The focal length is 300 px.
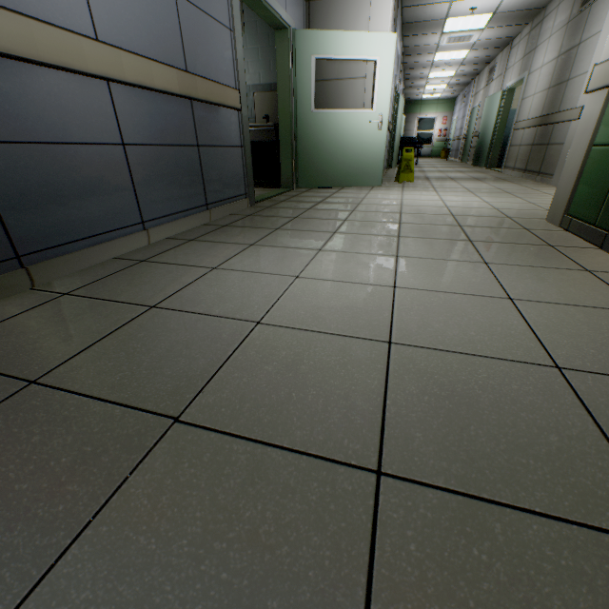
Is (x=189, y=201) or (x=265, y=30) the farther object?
(x=265, y=30)

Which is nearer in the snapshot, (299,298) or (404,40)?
(299,298)

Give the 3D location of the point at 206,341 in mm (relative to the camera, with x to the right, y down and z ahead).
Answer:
(-347, 130, 1083)

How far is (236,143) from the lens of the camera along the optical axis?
322cm

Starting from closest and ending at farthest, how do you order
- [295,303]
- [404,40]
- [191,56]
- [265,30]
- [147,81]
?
[295,303] < [147,81] < [191,56] < [265,30] < [404,40]

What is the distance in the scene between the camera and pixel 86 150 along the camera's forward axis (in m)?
1.72

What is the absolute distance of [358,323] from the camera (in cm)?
119

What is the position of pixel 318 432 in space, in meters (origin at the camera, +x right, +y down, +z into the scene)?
(0.03, 0.31, 0.73)

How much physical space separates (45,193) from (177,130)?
1.19 m

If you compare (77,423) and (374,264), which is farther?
(374,264)

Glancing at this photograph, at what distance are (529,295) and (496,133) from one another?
1029 cm

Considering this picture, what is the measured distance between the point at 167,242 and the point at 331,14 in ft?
15.6

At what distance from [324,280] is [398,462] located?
3.40ft

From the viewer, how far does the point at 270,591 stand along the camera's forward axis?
468 mm

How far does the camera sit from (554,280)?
155cm

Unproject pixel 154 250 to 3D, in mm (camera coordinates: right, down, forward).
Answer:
(-1020, -366, 2072)

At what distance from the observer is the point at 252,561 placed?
50cm

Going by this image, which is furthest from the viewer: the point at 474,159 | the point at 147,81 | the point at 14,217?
the point at 474,159

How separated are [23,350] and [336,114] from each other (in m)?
4.93

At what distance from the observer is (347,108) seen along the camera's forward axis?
5.06m

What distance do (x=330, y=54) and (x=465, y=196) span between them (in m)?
2.76

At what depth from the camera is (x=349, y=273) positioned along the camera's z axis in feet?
5.44

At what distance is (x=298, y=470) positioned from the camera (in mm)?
643
